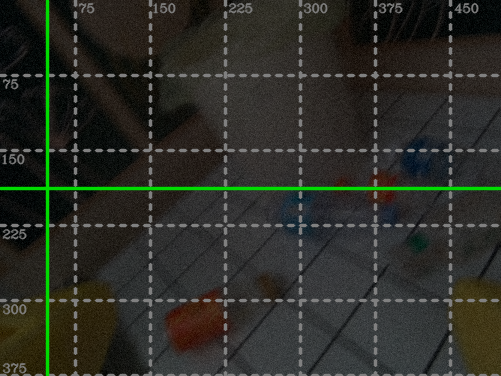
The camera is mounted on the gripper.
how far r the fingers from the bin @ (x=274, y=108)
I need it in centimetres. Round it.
It measures 39 cm.
